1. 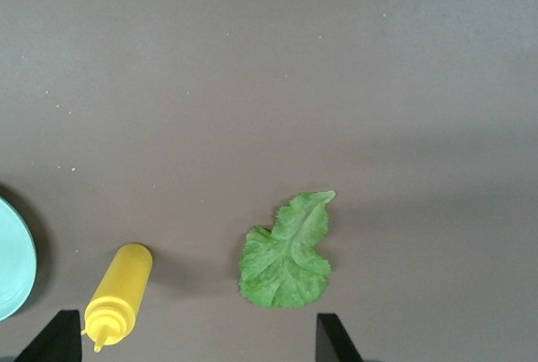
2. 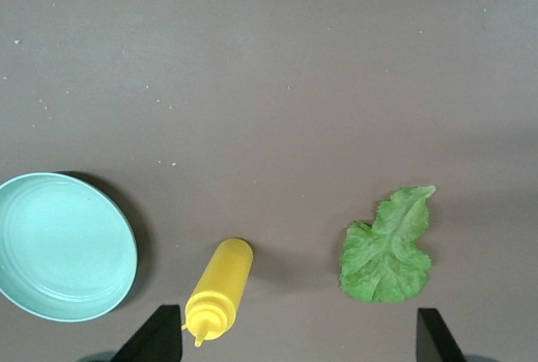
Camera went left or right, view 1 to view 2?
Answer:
left
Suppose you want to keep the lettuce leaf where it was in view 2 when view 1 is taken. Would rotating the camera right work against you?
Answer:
yes
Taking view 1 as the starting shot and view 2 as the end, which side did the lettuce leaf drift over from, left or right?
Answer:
left
